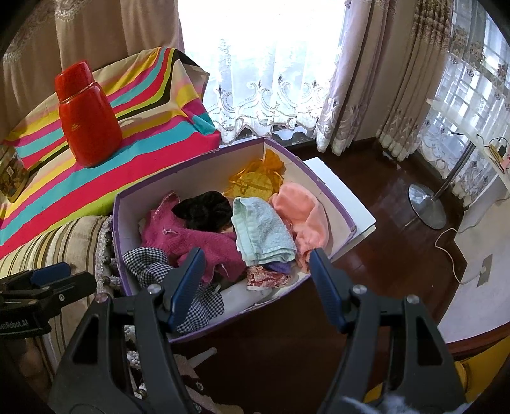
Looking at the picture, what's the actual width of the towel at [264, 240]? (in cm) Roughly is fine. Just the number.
7

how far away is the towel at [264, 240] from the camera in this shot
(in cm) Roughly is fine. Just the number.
26

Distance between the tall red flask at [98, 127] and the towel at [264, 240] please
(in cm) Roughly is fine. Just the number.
39

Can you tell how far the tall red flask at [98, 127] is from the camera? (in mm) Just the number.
280

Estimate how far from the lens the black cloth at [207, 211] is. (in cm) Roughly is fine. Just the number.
30

